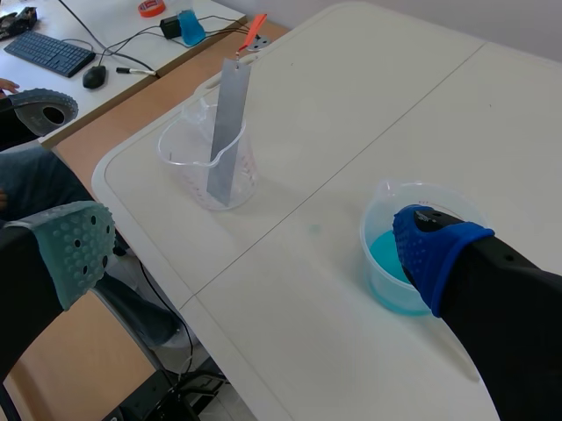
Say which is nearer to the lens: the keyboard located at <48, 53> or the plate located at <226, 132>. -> It looks like the plate is nearer.
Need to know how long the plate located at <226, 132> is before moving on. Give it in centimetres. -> About 14.2 centimetres.
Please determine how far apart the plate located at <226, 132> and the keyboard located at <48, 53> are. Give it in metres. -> It's about 1.121 metres.
